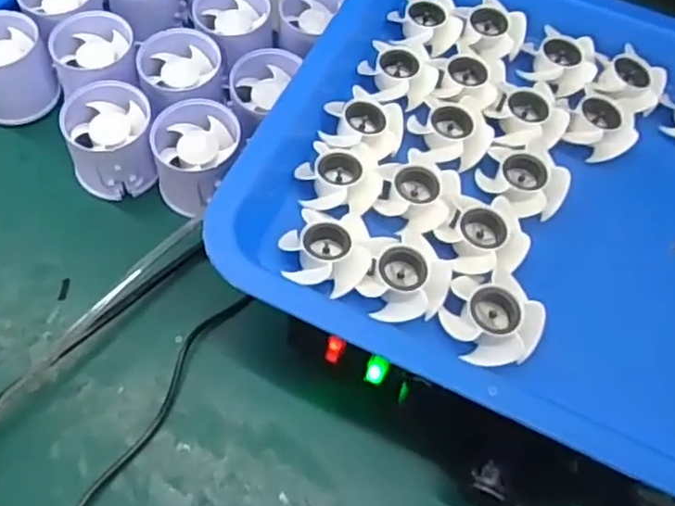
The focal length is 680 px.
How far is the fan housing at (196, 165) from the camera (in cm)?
40.8
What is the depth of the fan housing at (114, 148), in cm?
41.0
